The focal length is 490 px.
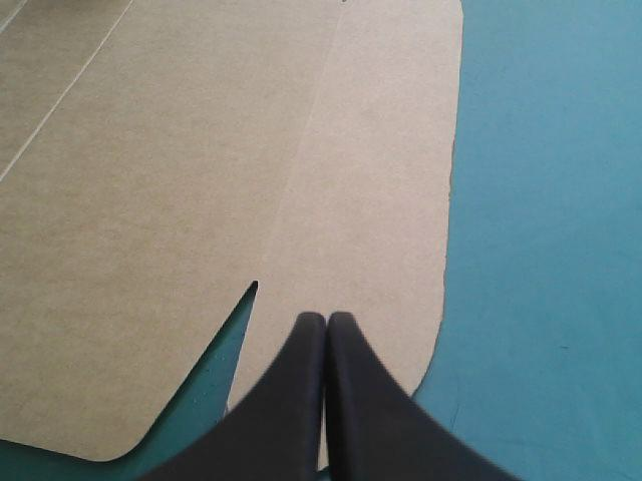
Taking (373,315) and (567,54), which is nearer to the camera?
(373,315)

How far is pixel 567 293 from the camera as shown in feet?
0.863

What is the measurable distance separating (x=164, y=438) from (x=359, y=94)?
24.3cm

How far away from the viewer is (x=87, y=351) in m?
0.242

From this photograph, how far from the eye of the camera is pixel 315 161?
312 millimetres

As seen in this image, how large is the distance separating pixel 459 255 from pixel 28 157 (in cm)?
26.8

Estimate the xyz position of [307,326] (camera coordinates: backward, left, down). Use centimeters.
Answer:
(-10.8, 0.3, 2.4)

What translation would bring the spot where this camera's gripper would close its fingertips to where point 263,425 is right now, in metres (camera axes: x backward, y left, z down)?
(0.050, 0.010, -0.002)

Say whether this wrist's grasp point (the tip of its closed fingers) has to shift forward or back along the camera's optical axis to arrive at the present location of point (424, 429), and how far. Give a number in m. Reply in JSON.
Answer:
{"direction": "back", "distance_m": 0.050}

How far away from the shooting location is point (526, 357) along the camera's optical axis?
0.243 meters

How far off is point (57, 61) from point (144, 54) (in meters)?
0.062

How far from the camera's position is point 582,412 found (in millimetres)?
229

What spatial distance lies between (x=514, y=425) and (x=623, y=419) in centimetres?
5.1

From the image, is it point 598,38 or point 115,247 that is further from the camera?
point 598,38

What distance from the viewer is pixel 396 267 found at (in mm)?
270

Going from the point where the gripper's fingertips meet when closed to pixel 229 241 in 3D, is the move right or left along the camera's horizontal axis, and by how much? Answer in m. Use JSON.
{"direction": "left", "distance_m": 0.052}

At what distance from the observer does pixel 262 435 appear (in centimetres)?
6.9

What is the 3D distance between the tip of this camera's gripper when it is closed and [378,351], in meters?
0.128

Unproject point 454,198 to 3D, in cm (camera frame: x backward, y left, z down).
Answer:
(-29.8, -8.1, -1.1)

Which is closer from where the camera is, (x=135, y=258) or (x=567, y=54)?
(x=135, y=258)

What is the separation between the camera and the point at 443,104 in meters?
0.341

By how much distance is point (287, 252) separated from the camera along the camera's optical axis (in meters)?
0.274

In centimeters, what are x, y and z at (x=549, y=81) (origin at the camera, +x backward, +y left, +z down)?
(-35.7, -16.4, -9.7)

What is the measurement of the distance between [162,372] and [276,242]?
88mm

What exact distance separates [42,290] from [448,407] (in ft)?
0.696
